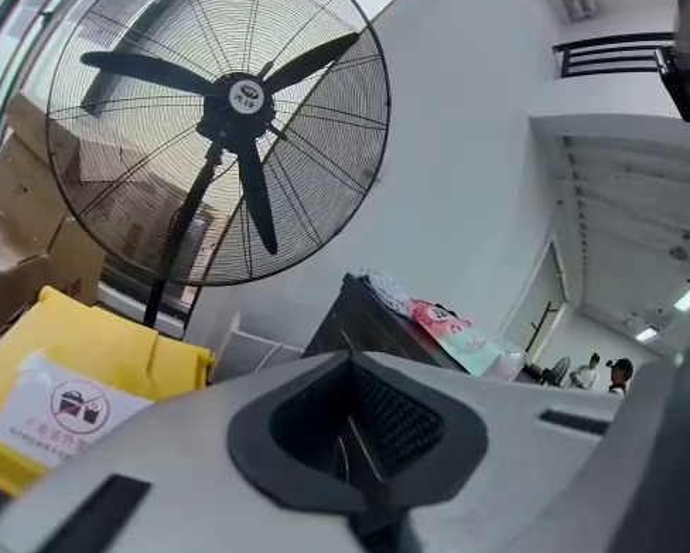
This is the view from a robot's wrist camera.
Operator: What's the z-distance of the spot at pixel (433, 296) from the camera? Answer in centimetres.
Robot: 118.3 centimetres
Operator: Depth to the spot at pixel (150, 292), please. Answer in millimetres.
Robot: 485 millimetres
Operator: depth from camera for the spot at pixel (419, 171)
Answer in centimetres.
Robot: 86.2 centimetres
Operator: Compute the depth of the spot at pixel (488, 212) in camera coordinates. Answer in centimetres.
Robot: 112.9 centimetres
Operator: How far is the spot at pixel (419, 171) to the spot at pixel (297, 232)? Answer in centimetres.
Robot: 66.6 centimetres
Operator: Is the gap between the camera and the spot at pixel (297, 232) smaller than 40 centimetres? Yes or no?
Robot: no
